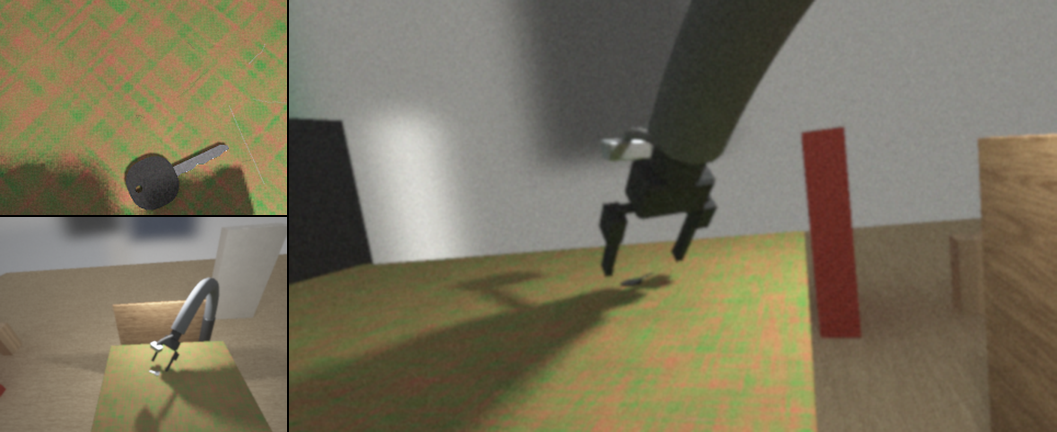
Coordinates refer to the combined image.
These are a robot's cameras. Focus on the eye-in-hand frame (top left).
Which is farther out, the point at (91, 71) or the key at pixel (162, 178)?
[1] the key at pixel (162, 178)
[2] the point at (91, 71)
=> [2]
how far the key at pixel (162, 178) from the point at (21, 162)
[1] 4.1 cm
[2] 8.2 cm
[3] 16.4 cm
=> [2]
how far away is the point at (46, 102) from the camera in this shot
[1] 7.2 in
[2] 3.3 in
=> [1]
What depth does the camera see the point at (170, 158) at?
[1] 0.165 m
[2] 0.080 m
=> [1]
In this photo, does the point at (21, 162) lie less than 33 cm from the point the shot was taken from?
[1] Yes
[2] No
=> [1]
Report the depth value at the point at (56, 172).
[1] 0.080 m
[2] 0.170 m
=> [2]
